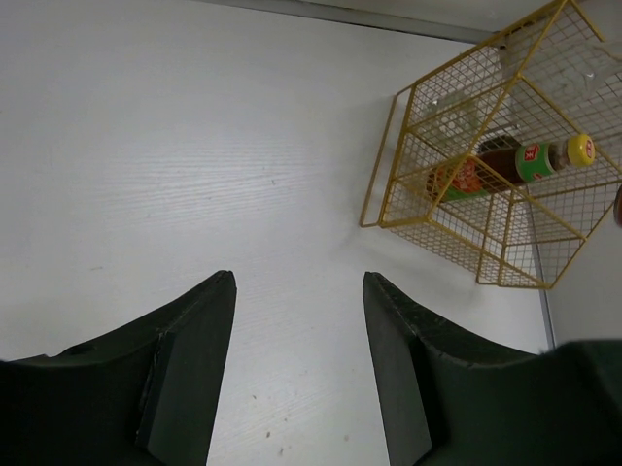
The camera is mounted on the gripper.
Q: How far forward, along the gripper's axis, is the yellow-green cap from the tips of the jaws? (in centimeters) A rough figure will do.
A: Roughly 22 cm.
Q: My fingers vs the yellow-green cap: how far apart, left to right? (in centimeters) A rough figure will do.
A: 27 cm to the right, approximately.
